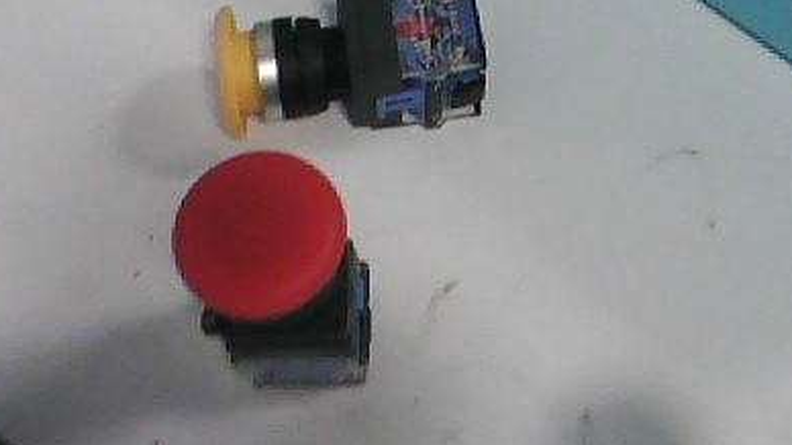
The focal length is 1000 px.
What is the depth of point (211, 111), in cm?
31.0
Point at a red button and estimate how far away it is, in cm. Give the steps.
Position in the image: (260, 235)
Edges: (174, 235), (345, 235)
Span in the image = 345 - 174 = 171 px
Actual span ≈ 3.6 cm
Distance = focal length · actual span / span in the image = 1000 · 3.6 / 171 = 21.1 cm
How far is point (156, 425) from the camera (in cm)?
27.6
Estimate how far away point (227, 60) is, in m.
0.280
